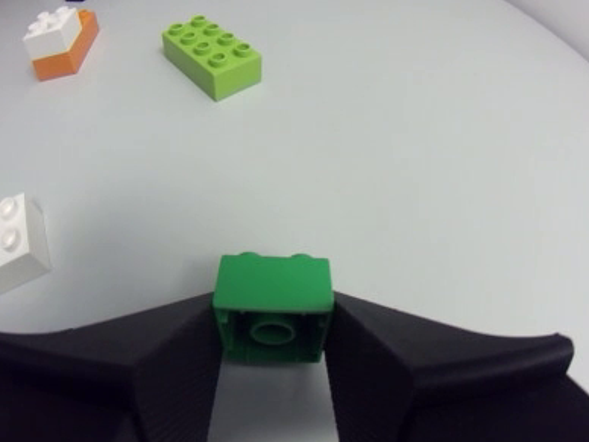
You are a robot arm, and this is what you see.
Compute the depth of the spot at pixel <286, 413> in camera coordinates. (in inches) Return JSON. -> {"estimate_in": 4.2}
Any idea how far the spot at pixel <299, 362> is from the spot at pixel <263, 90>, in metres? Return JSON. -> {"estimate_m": 0.144}
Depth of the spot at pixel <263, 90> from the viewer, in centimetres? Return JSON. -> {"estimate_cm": 18.4}
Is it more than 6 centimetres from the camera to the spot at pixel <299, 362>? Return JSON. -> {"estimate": true}
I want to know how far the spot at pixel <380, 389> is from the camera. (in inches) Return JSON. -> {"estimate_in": 1.9}
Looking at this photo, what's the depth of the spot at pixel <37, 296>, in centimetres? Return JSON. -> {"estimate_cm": 11.2}
